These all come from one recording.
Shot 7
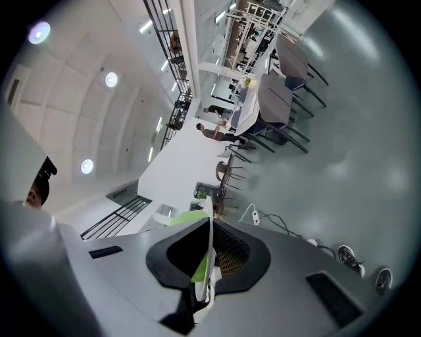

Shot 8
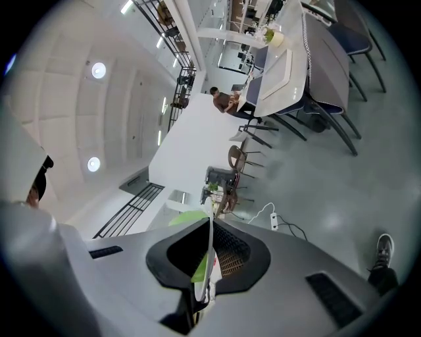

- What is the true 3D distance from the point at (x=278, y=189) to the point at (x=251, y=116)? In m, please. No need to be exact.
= 1.7
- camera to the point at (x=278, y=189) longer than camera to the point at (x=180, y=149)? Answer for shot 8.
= no
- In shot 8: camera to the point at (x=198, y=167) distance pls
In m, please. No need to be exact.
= 3.7
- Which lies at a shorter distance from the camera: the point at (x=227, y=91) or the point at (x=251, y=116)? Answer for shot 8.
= point at (x=251, y=116)
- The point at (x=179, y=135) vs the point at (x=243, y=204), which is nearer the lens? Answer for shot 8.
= point at (x=243, y=204)
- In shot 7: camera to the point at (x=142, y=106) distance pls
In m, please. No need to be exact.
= 4.9
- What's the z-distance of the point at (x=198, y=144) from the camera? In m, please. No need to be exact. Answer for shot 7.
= 3.7
